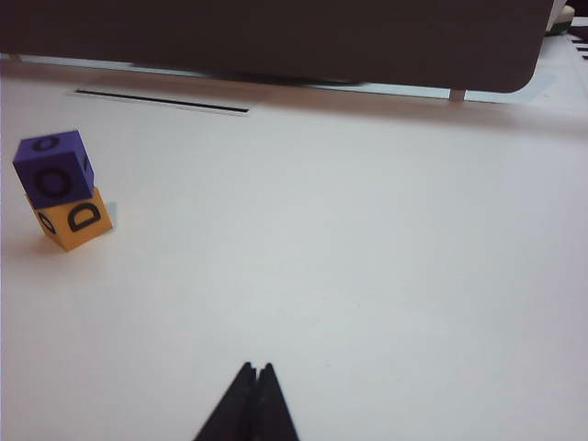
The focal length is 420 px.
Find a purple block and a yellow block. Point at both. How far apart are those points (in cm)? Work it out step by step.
Purple block: at (51, 163), depth ≈ 36.6 cm
Yellow block: at (70, 224), depth ≈ 40.4 cm
Difference in the image plane ≈ 5.4 cm
Depth difference = 40.4 - 36.6 = 3.8 cm
Distance = sqrt(difference in the image plane^2 + depth difference^2) = sqrt(5.4^2 + 3.8^2) = 6.6 cm
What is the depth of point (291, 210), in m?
0.45
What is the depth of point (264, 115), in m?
0.67
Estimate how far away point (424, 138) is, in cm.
58.3
